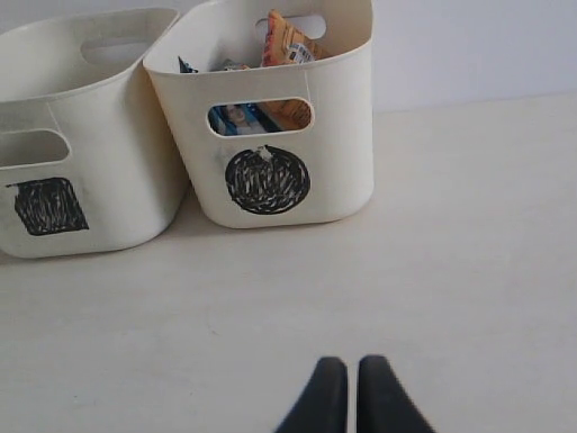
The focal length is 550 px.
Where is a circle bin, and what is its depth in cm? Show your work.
Location: (328, 154)
Edges: (166, 114), (372, 113)
Size in the image = √((372 − 166)² + (114 − 113)²) = 206 px
Actual size ≈ 15.9 cm
Distance from the camera = focal length × actual size / size in the image = 550 × 15.9 / 206 = 42.5 cm
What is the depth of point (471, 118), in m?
0.627
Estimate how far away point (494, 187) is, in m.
0.504
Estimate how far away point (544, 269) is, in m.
0.407
